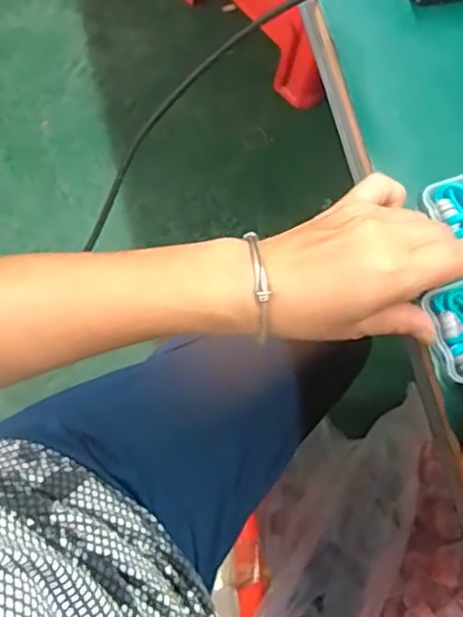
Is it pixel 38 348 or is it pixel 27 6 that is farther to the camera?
pixel 27 6

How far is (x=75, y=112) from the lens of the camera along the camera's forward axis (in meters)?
1.155

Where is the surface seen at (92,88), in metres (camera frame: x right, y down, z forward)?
(-0.266, -0.422, 1.165)

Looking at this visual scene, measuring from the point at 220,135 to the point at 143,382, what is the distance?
699 millimetres

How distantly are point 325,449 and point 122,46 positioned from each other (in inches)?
33.49

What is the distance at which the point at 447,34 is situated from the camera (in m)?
0.410

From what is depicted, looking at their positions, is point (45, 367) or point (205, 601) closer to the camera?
point (45, 367)

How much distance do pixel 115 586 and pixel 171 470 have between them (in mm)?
159

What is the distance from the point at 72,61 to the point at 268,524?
0.893 m

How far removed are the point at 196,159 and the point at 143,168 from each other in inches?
3.81

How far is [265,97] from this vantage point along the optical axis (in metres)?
1.180

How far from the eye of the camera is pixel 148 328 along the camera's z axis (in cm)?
33.1

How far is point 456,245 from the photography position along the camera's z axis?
0.313 metres

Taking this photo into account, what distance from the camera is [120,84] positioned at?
3.835 feet

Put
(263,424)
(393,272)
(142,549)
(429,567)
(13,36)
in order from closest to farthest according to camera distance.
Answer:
(393,272), (142,549), (263,424), (429,567), (13,36)

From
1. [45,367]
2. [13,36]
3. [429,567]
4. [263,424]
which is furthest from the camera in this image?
[13,36]

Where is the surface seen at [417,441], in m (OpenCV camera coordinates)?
(0.243, 0.172, 0.817)

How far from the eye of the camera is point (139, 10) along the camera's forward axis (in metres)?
1.203

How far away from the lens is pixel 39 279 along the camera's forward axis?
12.64 inches

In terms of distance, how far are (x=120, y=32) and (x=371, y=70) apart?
94.7 centimetres

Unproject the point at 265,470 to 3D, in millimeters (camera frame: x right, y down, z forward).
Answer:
(30, 141, 552)

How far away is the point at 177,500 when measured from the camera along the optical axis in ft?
1.701

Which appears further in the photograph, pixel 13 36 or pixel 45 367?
pixel 13 36
